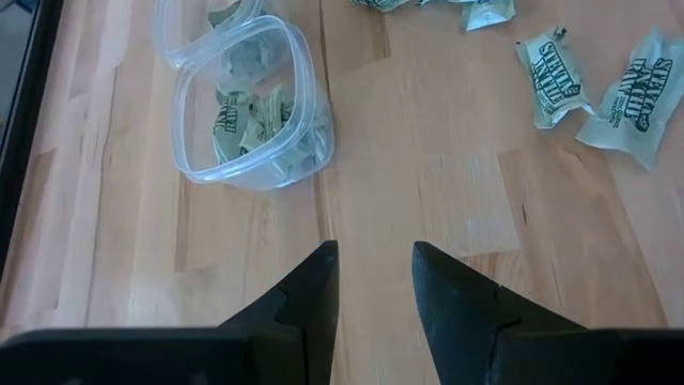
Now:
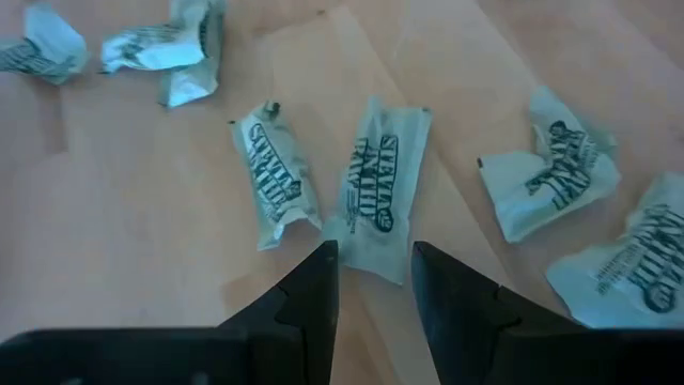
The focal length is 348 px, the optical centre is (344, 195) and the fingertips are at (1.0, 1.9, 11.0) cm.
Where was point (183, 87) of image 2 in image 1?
[482, 15]
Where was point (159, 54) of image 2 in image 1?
out of view
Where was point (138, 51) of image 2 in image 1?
out of view
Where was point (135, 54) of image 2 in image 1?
out of view
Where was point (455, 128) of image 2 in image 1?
out of view
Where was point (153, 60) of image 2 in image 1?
out of view
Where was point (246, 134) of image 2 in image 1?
[534, 50]
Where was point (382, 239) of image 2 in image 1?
[637, 136]
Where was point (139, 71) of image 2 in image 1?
[447, 3]
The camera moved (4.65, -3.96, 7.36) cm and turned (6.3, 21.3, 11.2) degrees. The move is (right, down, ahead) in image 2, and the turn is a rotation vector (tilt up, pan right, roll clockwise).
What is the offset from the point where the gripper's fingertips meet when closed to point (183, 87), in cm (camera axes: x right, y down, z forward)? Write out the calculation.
Same point in image 1: (482, 15)
Lens distortion: small
Without the rotation = (482, 15) rotated by (-6.3, -21.3, -11.2) degrees = (314, 60)
Parallax in x = 314 − 183 = 131 px
Pixels from centre = 314 − 344 = -30 px
Depth = (focal length × move right − pixels from centre × move ahead) / parallax = (348 × 4.65 − (-30) × 7.36) / 131 = (1618.2 − (-220.8)) / 131 = 1839 / 131 = 14.0 cm
Right of the camera = (x − centre x) × depth / focal length = (183 − 344) × 14.0 / 348 = -6.5 cm
Down from the camera = (y − centre y) × depth / focal length = (87 − 195) × 14.0 / 348 = -4.3 cm
Offset = (right, down, depth) − fingertips = (-6.5, -4.3, 14.0) − (1.0, 1.9, 11.0) = (-7.5, -6.2, 3.0) cm
If I closed now, would that point be between the fingertips? no
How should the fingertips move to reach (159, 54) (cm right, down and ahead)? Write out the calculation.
Same point in image 1: out of view, so can't triangulate
Depth ≈ 13.1 cm
Right of the camera ≈ -7.1 cm
Down from the camera ≈ -5.4 cm
Offset = (right, down, depth) − fingertips = (-7.1, -5.4, 13.1) − (1.0, 1.9, 11.0) = (-8.1, -7.3, 2.1) cm
If I closed now, would that point be between the fingertips? no
